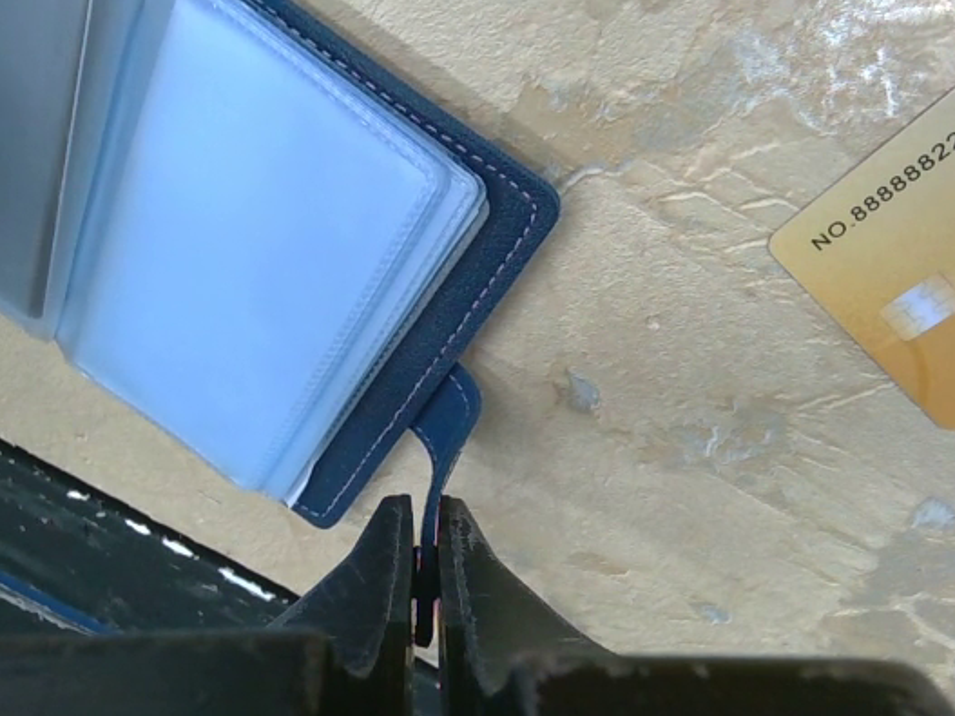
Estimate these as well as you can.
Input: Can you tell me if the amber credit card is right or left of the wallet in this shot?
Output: Right
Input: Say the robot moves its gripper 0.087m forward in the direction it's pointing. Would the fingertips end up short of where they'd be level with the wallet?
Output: Nope
